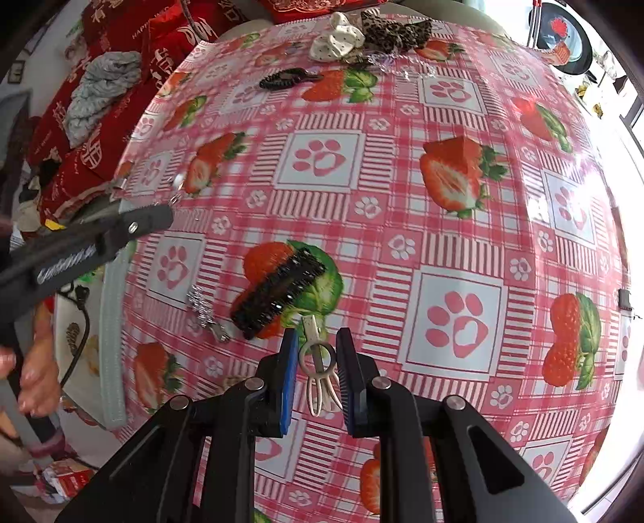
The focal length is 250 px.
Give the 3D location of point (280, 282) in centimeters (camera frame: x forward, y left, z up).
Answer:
(17.8, 2.5, -0.6)

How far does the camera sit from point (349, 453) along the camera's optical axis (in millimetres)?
144

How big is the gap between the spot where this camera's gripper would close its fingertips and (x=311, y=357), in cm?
0.9

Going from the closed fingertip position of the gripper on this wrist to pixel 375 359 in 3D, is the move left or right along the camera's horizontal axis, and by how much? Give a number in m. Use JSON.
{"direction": "right", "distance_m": 0.039}

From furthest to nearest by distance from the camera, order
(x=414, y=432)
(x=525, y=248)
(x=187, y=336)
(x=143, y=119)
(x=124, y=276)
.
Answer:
1. (x=143, y=119)
2. (x=124, y=276)
3. (x=187, y=336)
4. (x=525, y=248)
5. (x=414, y=432)

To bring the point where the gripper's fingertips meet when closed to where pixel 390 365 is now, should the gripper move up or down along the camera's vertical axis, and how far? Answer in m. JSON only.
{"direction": "down", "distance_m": 0.024}

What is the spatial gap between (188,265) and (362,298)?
0.161 m

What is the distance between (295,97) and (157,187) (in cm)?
20.7

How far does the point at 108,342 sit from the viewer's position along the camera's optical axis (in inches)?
7.96

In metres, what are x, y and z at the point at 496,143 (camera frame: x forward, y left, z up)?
(0.162, -0.170, 0.123)

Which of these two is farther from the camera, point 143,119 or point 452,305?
point 143,119

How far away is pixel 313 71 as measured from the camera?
24.1 cm

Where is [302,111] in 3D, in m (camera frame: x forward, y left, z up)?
(0.224, 0.014, 0.175)

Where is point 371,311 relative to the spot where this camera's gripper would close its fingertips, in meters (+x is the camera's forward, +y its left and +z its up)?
(0.035, -0.037, 0.011)

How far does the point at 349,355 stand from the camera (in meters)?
0.096

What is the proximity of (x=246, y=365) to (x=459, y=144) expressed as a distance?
26.1cm

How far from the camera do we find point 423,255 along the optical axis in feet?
0.534

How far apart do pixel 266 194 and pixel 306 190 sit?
0.121ft

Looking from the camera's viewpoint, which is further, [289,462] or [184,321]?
[184,321]

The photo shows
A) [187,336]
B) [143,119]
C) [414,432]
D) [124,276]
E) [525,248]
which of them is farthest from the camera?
[143,119]

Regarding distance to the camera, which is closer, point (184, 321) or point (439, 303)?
point (439, 303)

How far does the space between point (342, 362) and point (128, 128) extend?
135.1cm

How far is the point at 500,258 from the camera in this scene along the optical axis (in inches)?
5.74

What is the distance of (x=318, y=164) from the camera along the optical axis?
0.661 feet

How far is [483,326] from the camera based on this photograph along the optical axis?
0.140 metres

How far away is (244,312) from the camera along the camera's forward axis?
0.179 meters

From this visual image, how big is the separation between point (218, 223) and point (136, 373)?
19.4cm
